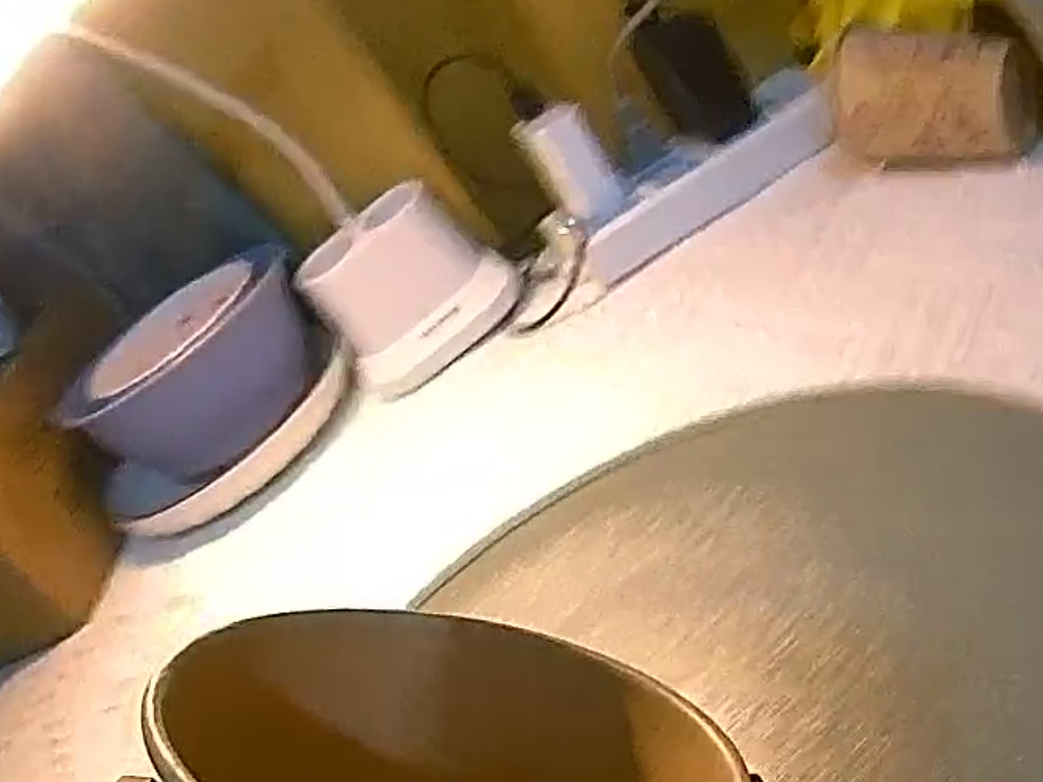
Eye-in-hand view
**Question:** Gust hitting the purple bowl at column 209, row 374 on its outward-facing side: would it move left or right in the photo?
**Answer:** Right

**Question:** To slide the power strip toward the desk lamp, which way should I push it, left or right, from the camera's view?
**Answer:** Left

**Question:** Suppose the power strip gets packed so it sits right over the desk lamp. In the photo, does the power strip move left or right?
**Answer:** Left

